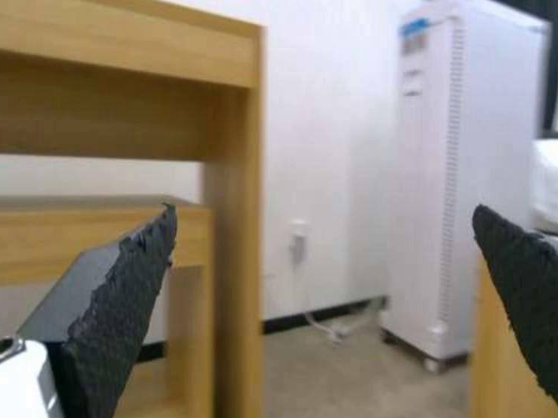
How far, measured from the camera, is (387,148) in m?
1.997

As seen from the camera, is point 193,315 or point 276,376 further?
point 276,376

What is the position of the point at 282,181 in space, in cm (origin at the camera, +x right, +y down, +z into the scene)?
(1.9, -9.4, 172.4)

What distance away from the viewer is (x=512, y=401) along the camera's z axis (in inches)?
40.29

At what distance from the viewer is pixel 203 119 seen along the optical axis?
109.5 centimetres

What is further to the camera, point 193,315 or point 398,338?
point 398,338

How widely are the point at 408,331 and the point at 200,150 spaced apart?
100.2 cm

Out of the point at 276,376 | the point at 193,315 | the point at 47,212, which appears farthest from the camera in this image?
the point at 276,376

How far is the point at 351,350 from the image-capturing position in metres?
1.581

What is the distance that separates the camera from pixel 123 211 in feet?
2.483

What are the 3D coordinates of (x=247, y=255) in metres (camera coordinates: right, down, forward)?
(-0.073, 0.082, 0.859)

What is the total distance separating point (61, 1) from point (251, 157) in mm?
405

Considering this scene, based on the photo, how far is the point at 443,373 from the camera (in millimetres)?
1401

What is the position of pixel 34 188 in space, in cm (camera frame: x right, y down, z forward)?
(-81.2, -5.0, 125.4)

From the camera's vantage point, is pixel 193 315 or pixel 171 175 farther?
pixel 171 175

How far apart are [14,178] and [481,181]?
164.5 centimetres

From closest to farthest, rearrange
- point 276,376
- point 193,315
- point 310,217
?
point 193,315
point 276,376
point 310,217

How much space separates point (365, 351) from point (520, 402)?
0.647m

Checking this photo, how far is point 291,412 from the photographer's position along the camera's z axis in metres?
1.167

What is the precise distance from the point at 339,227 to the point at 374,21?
2.729 feet

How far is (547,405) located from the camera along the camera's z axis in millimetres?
952

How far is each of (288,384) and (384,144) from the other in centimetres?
114.5

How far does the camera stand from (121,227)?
754 millimetres
